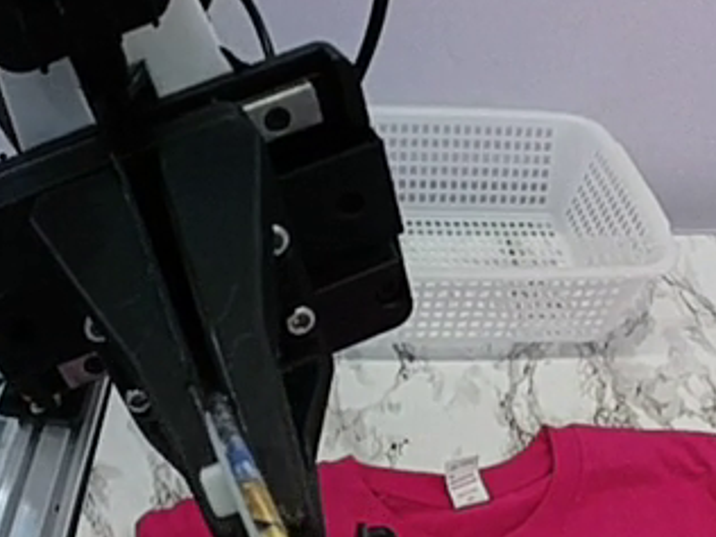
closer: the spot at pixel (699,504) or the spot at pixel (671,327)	the spot at pixel (699,504)
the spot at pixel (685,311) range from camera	68.6 cm
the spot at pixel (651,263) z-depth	56.2 cm
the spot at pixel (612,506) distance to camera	51.5 cm
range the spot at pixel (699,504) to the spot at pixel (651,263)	18.1 cm
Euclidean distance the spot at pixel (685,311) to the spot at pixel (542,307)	18.9 cm
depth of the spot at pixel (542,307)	59.2 cm
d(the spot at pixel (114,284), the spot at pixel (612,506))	47.5 cm
